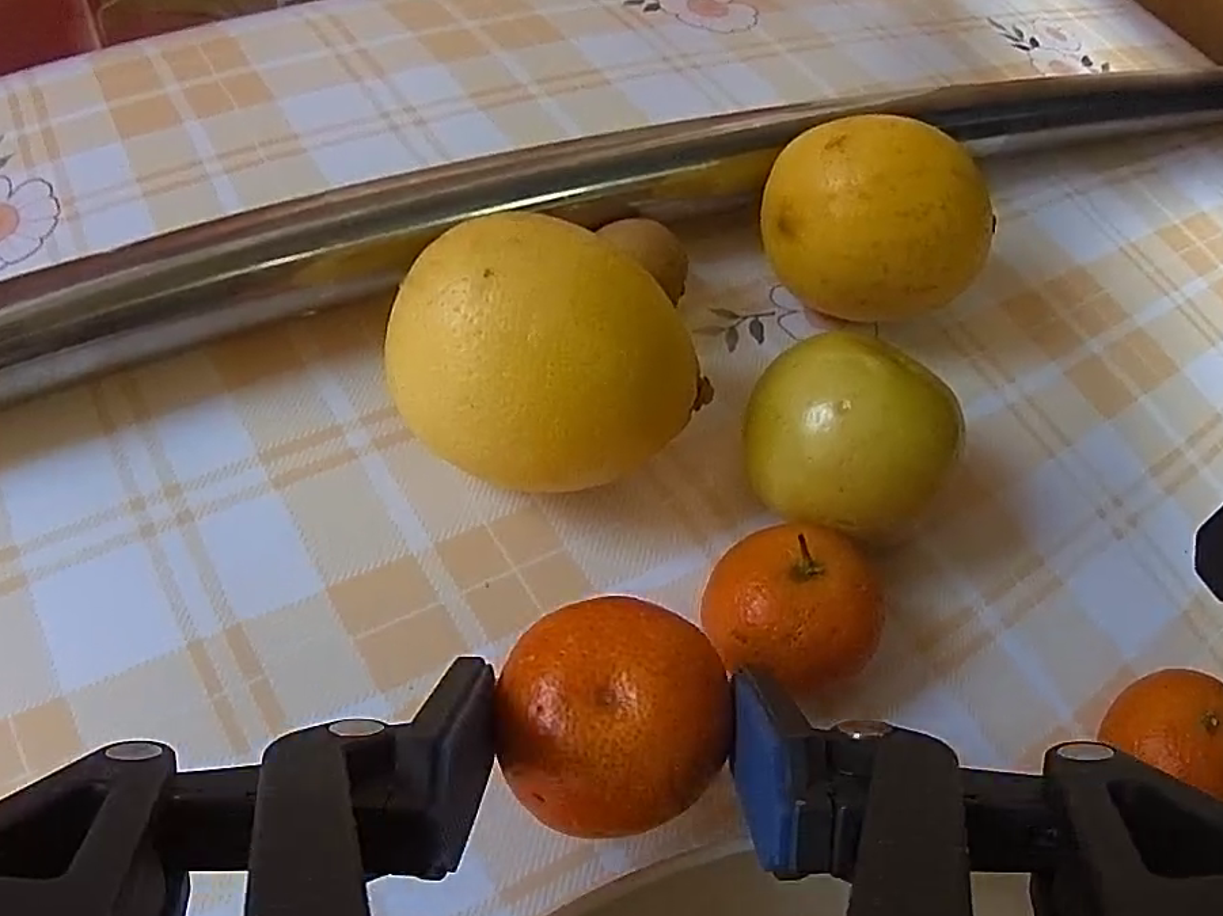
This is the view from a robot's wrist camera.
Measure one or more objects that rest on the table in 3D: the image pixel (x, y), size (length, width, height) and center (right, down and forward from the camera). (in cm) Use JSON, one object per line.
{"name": "yellow lemon", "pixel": [527, 352], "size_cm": [5.9, 3.7, 5.3], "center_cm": [-1.5, -1.2, 20.1]}
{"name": "green apple", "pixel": [849, 432], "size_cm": [4.3, 3.2, 4.3], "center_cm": [4.6, 0.2, 21.2]}

